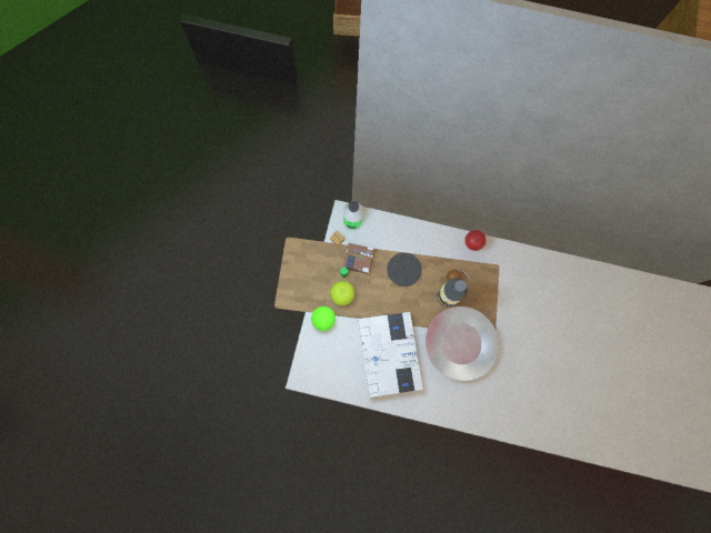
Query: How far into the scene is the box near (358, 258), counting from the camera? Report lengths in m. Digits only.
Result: 1.44
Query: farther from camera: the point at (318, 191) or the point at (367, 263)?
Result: point at (318, 191)
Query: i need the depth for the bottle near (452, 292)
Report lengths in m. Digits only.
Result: 1.31
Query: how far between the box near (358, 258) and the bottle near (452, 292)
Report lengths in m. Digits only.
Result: 0.30
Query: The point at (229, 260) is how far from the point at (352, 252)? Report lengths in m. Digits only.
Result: 1.16
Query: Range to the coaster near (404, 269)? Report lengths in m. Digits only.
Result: 1.46
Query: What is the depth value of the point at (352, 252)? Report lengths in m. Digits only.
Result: 1.44
